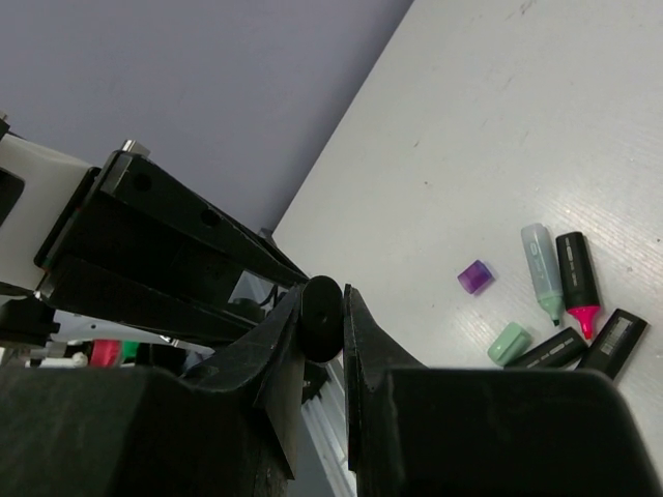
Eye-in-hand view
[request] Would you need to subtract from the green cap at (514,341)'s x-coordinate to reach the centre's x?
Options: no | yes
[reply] yes
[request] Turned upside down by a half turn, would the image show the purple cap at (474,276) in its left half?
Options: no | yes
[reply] yes
